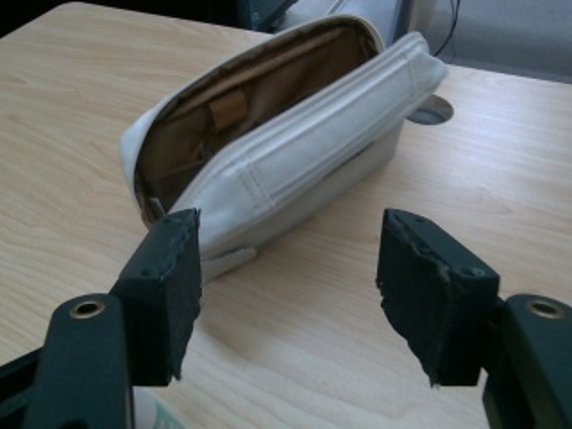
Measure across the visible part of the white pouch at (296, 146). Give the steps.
Physical size ≈ 12.1 cm
Edge pixels: (233, 58), (333, 197)
Size in the image = √((333 − 233)² + (197 − 58)²) = 171 px
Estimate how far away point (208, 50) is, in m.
0.461
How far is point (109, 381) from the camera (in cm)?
5.2
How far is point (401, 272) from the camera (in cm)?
8.6
